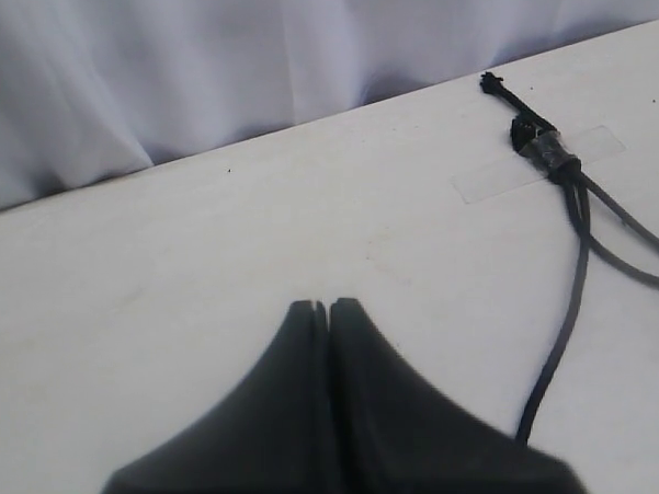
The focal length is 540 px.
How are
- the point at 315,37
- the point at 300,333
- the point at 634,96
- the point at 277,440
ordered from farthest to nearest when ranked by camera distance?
the point at 634,96 > the point at 315,37 > the point at 300,333 > the point at 277,440

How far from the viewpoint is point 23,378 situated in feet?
1.206

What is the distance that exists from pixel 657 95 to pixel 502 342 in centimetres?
27.3

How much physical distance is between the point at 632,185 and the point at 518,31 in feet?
0.567

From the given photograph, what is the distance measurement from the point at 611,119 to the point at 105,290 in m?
0.424

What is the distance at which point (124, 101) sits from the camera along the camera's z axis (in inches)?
16.00

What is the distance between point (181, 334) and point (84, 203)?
15.6 cm

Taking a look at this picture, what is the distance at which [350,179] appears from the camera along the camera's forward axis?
438 mm

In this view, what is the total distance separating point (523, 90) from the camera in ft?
1.559

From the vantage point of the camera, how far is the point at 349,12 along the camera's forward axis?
40.9cm

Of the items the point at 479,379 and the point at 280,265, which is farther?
the point at 280,265

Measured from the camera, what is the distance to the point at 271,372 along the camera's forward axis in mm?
85

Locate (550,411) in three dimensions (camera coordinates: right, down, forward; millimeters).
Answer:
(132, 98, 331)

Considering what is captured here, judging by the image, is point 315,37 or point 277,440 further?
point 315,37

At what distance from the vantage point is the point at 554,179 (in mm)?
418

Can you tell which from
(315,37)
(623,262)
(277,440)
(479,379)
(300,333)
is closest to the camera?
(277,440)

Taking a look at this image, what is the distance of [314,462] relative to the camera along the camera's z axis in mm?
59

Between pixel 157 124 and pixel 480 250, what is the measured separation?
27.2 centimetres

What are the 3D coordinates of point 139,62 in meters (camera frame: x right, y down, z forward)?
(-0.137, -0.133, 0.386)

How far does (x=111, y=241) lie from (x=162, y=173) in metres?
0.073

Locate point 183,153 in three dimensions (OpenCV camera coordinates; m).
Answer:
(-0.128, -0.082, 0.468)

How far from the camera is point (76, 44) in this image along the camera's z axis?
353mm
